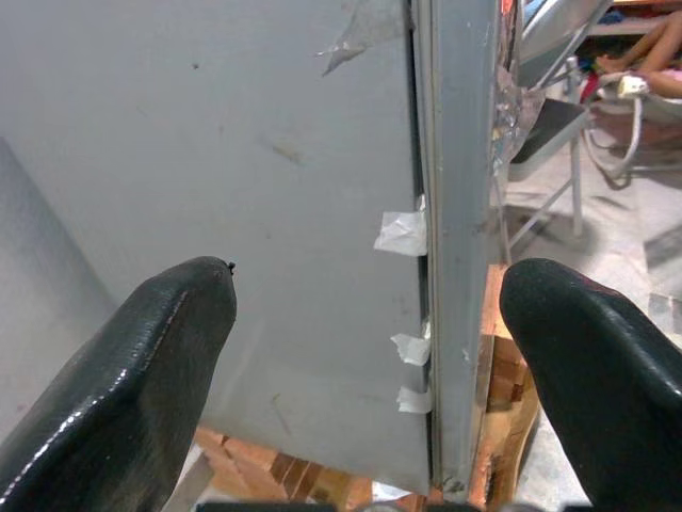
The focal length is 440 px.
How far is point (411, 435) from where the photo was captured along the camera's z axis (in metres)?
0.48

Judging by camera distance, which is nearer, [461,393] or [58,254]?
[461,393]

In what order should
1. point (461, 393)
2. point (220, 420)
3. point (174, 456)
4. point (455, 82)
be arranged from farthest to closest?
point (220, 420), point (461, 393), point (455, 82), point (174, 456)

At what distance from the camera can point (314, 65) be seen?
24.8cm

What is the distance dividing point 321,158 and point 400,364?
0.687 feet

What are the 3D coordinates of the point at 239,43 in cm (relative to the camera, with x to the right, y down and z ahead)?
(-6.3, -12.8, 25.8)

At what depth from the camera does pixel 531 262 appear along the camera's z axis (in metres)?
0.10

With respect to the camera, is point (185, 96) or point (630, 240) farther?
point (630, 240)

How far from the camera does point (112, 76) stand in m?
0.32

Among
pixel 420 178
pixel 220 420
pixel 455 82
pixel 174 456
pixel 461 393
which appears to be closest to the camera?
pixel 174 456

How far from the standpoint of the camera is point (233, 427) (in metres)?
0.68

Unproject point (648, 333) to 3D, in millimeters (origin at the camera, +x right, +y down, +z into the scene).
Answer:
(46, 11, 66)

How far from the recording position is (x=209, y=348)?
87 millimetres

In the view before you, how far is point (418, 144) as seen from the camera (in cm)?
25.8

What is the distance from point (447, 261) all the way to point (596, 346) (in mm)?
238

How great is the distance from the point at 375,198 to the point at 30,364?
0.54 m

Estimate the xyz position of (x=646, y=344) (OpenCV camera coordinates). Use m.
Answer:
(0.045, 0.013, 0.065)

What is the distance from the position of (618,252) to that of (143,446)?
1.37 m

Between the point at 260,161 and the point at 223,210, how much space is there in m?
0.07

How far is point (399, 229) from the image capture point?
0.987 ft

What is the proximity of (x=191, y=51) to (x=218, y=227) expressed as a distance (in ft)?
0.48

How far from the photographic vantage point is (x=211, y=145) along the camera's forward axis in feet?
1.05

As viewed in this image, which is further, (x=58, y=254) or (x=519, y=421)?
(x=519, y=421)
